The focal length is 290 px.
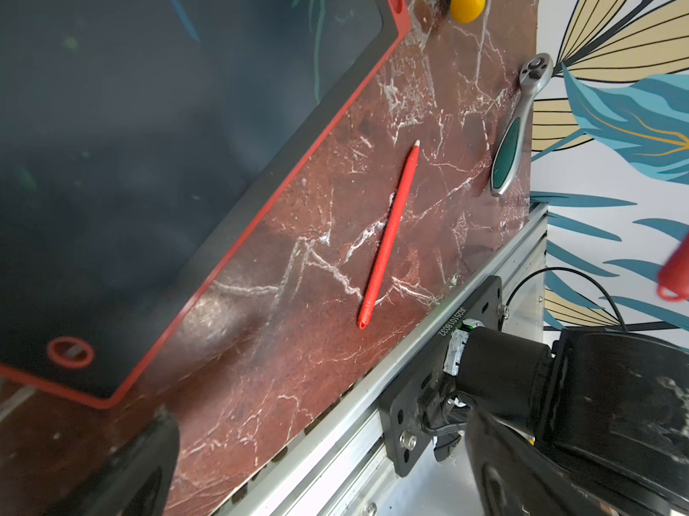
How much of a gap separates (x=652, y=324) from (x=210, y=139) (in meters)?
0.587

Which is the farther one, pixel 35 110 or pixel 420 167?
pixel 420 167

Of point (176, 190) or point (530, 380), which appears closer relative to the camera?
point (176, 190)

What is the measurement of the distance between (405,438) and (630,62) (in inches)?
17.97

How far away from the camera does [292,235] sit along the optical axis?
5.23 inches

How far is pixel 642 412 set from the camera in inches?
6.32

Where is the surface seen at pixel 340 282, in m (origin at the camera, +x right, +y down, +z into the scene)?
(-0.003, 0.013, 0.161)

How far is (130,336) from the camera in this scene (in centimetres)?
8.9

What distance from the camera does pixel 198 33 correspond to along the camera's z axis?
0.302ft

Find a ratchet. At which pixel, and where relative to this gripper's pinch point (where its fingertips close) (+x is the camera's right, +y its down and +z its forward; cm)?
(517,129), offset (17.0, -16.3, 19.2)

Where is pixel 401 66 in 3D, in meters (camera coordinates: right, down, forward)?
(0.033, -0.108, 0.176)

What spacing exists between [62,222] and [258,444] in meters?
0.116

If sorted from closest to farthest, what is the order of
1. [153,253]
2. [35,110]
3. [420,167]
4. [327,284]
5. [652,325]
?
1. [35,110]
2. [153,253]
3. [327,284]
4. [420,167]
5. [652,325]

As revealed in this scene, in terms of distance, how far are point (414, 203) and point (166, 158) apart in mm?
155

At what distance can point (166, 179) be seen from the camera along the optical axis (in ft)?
0.298

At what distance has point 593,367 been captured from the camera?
0.182 metres

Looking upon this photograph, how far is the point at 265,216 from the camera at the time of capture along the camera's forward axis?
0.121 meters

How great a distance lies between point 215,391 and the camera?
11.5cm
